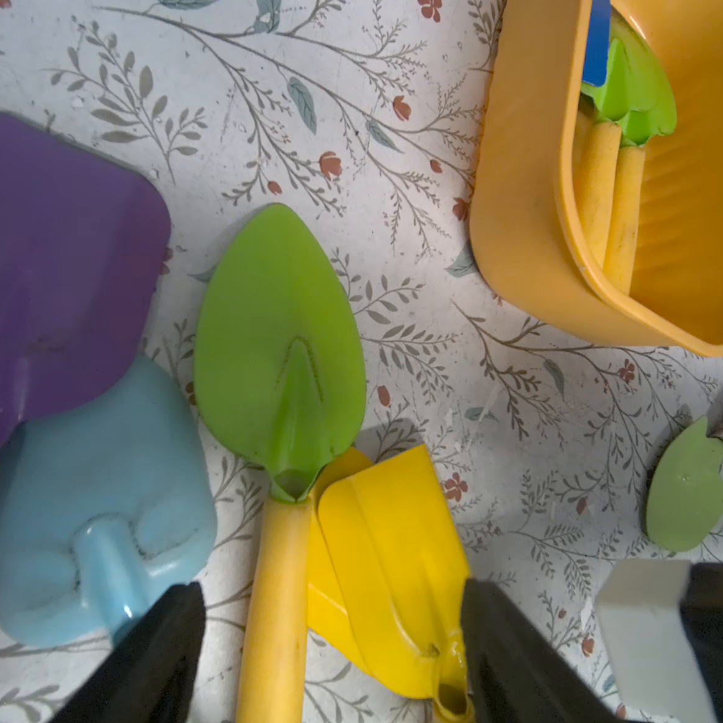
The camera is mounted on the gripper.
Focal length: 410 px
**Q: lateral offset of the trowel seen at (691, 496) from the end effector's fingertips. Answer in cm. Number only. Use signs: + is right.**
25.9

**Q: lateral offset of the shallow yellow-orange plastic storage box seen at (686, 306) from the end effector's fingertips. Answer in cm. Number only. Count right as positive.**
21.5

**how far do the fingers have to go forward to get to the shallow yellow-orange plastic storage box
Answer in cm. Number only.**
17.2

**What distance is the trowel seen at (691, 496) from the camera at? Answer in cm. Number only.**
29.3

